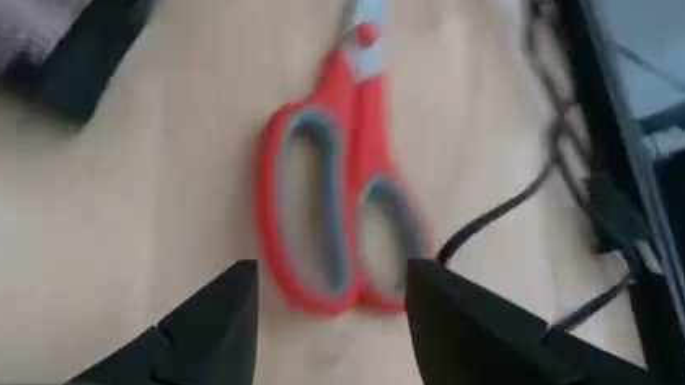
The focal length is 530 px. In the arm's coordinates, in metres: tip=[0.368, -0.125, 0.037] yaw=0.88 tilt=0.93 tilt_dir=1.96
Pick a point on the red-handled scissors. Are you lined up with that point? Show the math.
Red-handled scissors: pixel (335, 212)
Spot straight below the gripper: (223, 318)
Error right in the picture ≈ 0.035 m
Error up in the picture ≈ 0.037 m
Picture right, in the arm's axes = (cos(yaw), sin(yaw)) = (cos(0.88), sin(0.88)) = (0.637, 0.771)
Picture up, in the arm's axes = (-sin(yaw), cos(yaw)) = (-0.771, 0.637)
Move = error right × picture right + error up × picture up = 0.035 × (0.637, 0.771) + 0.037 × (-0.771, 0.637) = (-0.006, 0.051) m
New position = tip + move = (0.368, -0.125) + (-0.006, 0.051) = (0.362, -0.074) m
Length of the move = √((-0.006)² + 0.051²) = 0.051 m
Lined up (within 0.02 m)? 0.051 ≥ 0.02, so no
